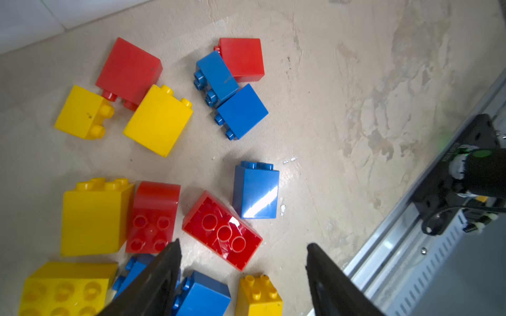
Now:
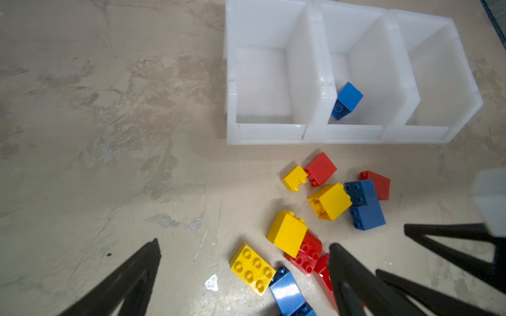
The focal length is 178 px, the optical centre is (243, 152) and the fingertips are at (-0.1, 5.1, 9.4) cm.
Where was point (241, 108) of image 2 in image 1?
out of view
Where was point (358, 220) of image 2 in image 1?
[228, 128]
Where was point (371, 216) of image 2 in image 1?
[245, 113]
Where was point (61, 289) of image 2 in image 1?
out of view
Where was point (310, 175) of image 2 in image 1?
[114, 95]
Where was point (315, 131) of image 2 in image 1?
out of view
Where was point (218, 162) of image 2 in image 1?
out of view
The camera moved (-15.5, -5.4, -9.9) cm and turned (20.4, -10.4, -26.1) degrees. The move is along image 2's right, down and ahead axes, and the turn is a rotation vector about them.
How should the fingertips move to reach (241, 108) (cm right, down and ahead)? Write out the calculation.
Same point in image 1: out of view, so can't triangulate
Estimated depth ≈ 27.5 cm
Right of the camera ≈ -0.4 cm
Down from the camera ≈ -6.3 cm
From the fingertips = (right, down, depth) − fingertips = (-0.4, -6.3, 27.5) − (-0.1, 5.1, 9.4) = (-0.3, -11.4, 18.1) cm
If I closed now, would that point be between the fingertips? no
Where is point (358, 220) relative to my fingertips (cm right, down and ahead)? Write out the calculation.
Same point in image 1: (228, 128)
Lens distortion: small
With the camera's turn undone = (228, 128) rotated by (-20.4, 10.4, 26.1) degrees = (257, 193)
Parallax in x = 257 − 358 = -101 px
Pixels from centre = 257 − 243 = 14 px
Depth = (focal length × move right − pixels from centre × move ahead) / parallax = (178 × (-15.5) − 14 × (-9.9)) / (-101) = (-2759 − (-138.6)) / (-101) = -2620.4 / (-101) = 25.9 cm
Right of the camera ≈ 16.8 cm
Down from the camera ≈ 9.2 cm
From the fingertips = (right, down, depth) − fingertips = (16.8, 9.2, 25.9) − (-0.1, 5.1, 9.4) = (16.9, 4.1, 16.5) cm
If I closed now, would that point be between the fingertips? no
